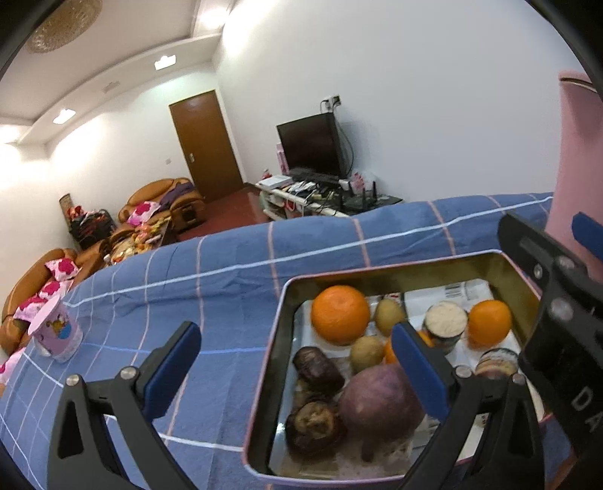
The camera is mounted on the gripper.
Where along the depth axis is the pink-rimmed metal tin at (277, 320), counting from the camera? Answer in a sentence. Along the camera's viewing axis, the pink-rimmed metal tin at (277, 320) is 6 inches out.
What is the depth value of the purple sweet potato at (378, 401)? Answer in a sentence. The purple sweet potato at (378, 401) has a depth from the camera of 3 inches.
In this image, which is closer: the surface at (147, 394) or the surface at (108, 169)? Answer in a sentence. From the camera's viewpoint, the closer of the surface at (147, 394) and the surface at (108, 169) is the surface at (147, 394).
i need the depth for the surface at (132, 195)
Answer in a sentence. In camera coordinates, the surface at (132, 195) has a depth of 121 inches.
How far away does the surface at (196, 159) sit from the point where this was shot? Answer in a sentence. Looking through the camera, the surface at (196, 159) is about 143 inches away.
Relative to the camera, is the surface at (394, 255) nearer than the surface at (110, 153)? Yes
At what distance from the camera does the surface at (342, 246) appear? Answer in a sentence. The distance from the camera to the surface at (342, 246) comes out to 8 inches.
Distance of the purple sweet potato at (378, 401) relative to the pink-rimmed metal tin at (277, 320)? Reply in plain English. Straight-line distance, the pink-rimmed metal tin at (277, 320) to the purple sweet potato at (378, 401): 3 inches.
